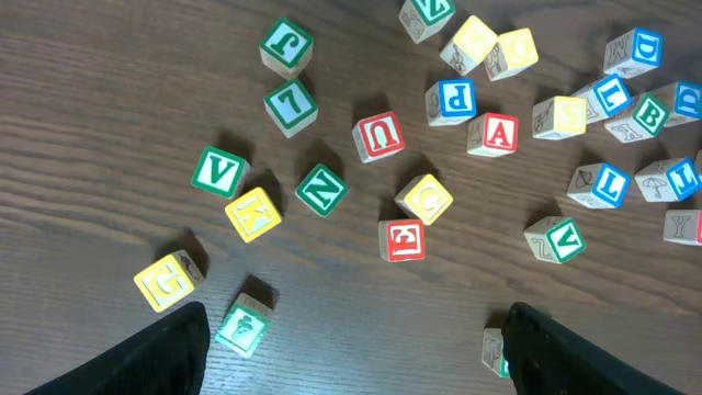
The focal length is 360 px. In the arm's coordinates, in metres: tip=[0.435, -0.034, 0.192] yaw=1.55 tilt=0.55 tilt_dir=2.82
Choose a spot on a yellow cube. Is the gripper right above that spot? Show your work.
Yellow cube: pixel (252, 213)
Spot straight below the gripper: (307, 255)
Offset right in the picture: about -0.042 m
Offset up in the picture: about 0.033 m
Picture right, in the arm's axes = (cos(yaw), sin(yaw)) = (cos(1.55), sin(1.55)) = (0.021, 1.000)
Picture up, in the arm's axes = (-sin(yaw), cos(yaw)) = (-1.000, 0.021)
Move = offset right * picture right + offset up * picture up = -0.042 * (0.021, 1.000) + 0.033 * (-1.000, 0.021) = (-0.034, -0.041) m
New position = tip + move = (0.435, -0.034) + (-0.034, -0.041) = (0.401, -0.075) m
Length of the move = sqrt((-0.034)^2 + (-0.041)^2) = 0.053 m
Lined up (within 0.02 m)? 0.053 >= 0.02, so no
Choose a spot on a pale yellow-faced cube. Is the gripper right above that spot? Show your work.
Pale yellow-faced cube: pixel (466, 49)
Spot straight below the gripper: (307, 255)
Offset right in the picture: about 0.122 m
Offset up in the picture: about 0.168 m
Picture right, in the arm's axes = (cos(yaw), sin(yaw)) = (cos(1.55), sin(1.55)) = (0.021, 1.000)
Picture up, in the arm's axes = (-sin(yaw), cos(yaw)) = (-1.000, 0.021)
Move = offset right * picture right + offset up * picture up = 0.122 * (0.021, 1.000) + 0.168 * (-1.000, 0.021) = (-0.165, 0.126) m
New position = tip + move = (0.435, -0.034) + (-0.165, 0.126) = (0.270, 0.092) m
Length of the move = sqrt((-0.165)^2 + 0.126^2) = 0.208 m
Lined up (within 0.02 m)? 0.208 >= 0.02, so no
